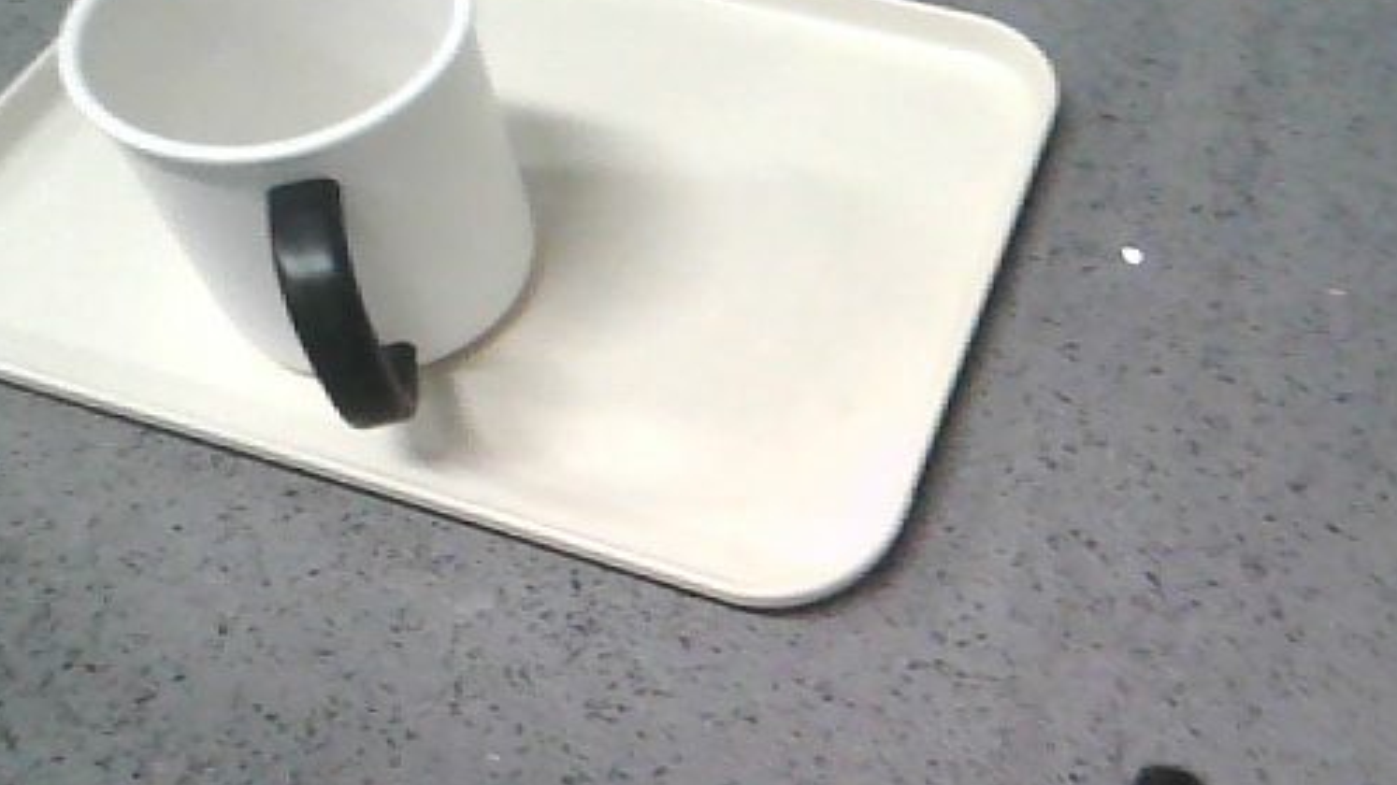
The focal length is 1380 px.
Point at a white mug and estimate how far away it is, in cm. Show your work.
Location: (279, 57)
Edge pixels: (183, 243), (472, 35)
Apparent span = sqrt((472 - 183)^2 + (243 - 35)^2) = 356 px
Real span: about 8.5 cm
Distance = focal length * real span / apparent span = 1380 * 8.5 / 356 = 32.9 cm
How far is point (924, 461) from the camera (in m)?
0.364
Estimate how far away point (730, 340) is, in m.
0.383
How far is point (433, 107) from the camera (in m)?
0.311
